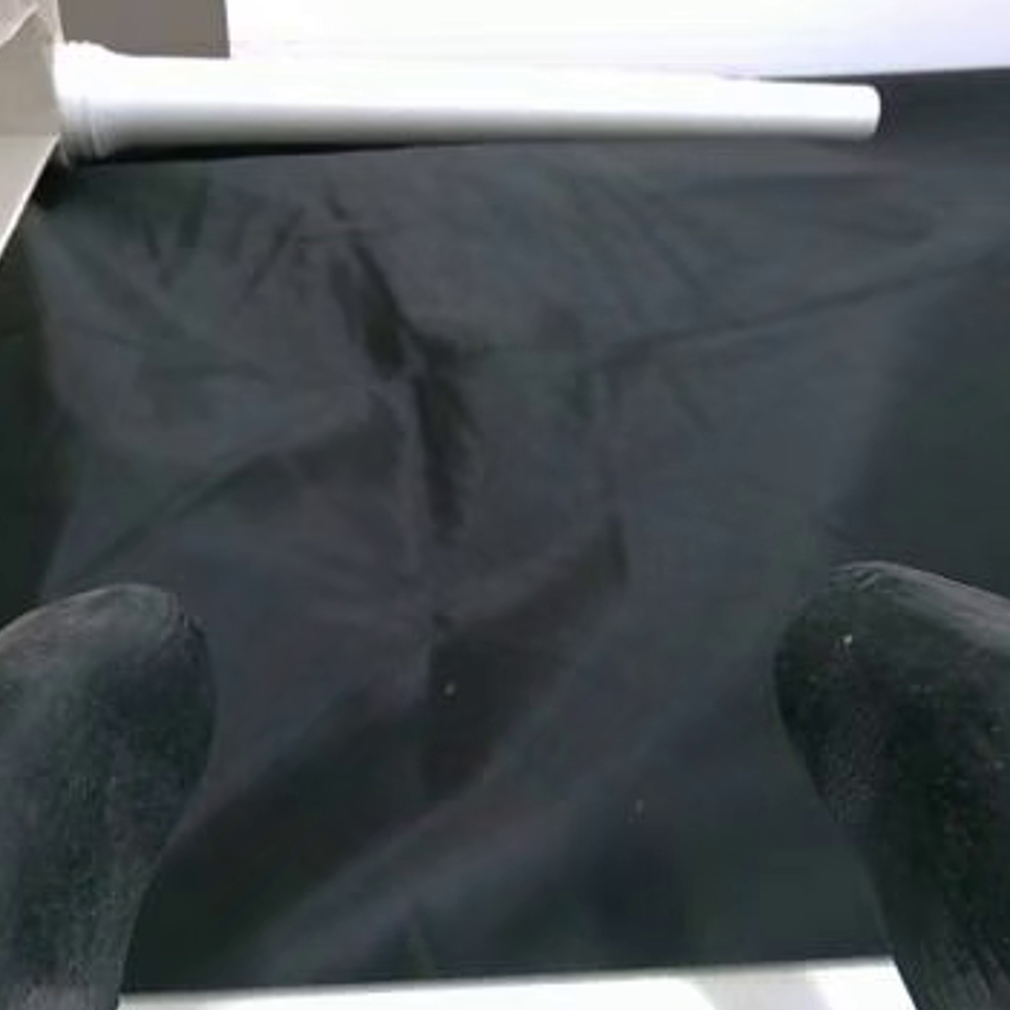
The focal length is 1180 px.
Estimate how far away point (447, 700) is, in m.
0.21
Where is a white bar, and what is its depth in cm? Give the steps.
Location: (119, 102)
Endpoints: (61, 100), (876, 100)
Apparent span = 876 - 61 = 815 px
True span ≈ 35.1 cm
Depth = focal length · true span / apparent span = 1180 · 35.1 / 815 = 50.8 cm
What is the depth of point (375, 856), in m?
0.18
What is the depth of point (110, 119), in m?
0.48
